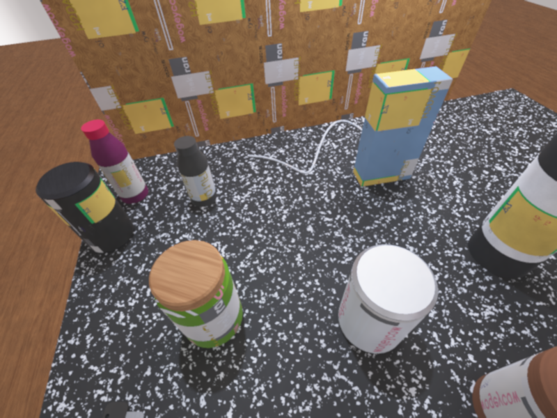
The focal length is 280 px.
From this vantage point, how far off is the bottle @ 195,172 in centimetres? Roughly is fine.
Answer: 41 cm.
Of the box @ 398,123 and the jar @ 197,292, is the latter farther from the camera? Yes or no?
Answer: No.
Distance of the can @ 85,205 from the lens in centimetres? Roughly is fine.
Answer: 34 cm.
